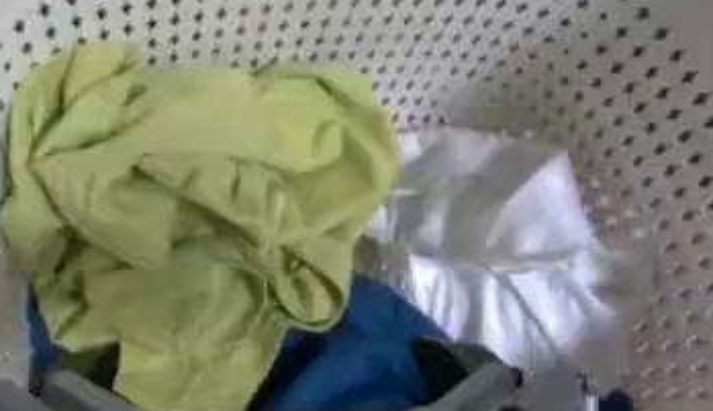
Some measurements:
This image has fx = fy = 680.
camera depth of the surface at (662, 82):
364 mm
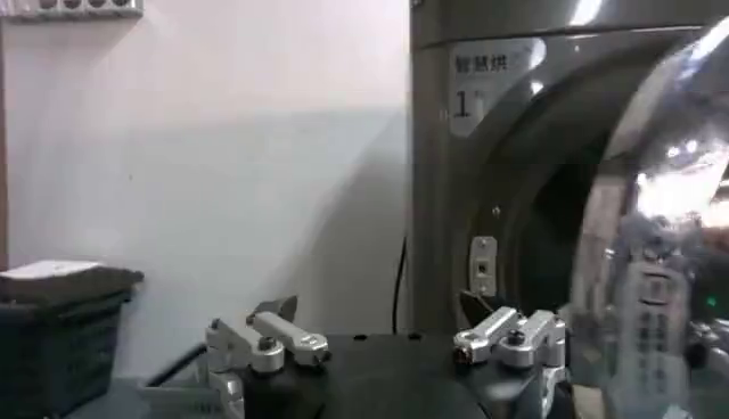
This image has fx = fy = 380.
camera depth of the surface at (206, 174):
1499 mm
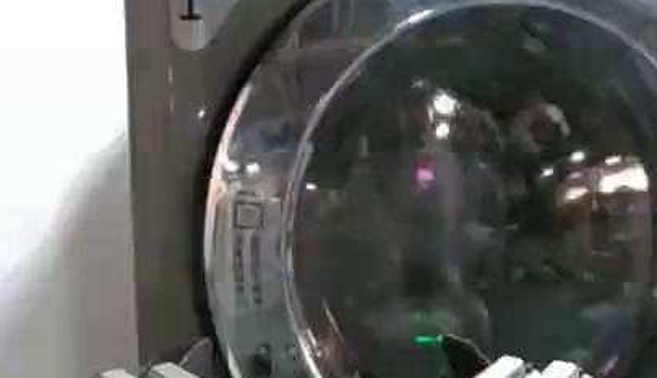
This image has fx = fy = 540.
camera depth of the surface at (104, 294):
1322 mm
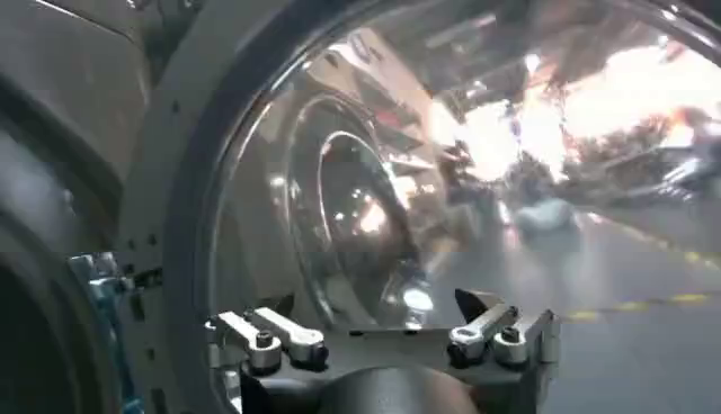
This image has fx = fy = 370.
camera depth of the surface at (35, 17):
320 mm
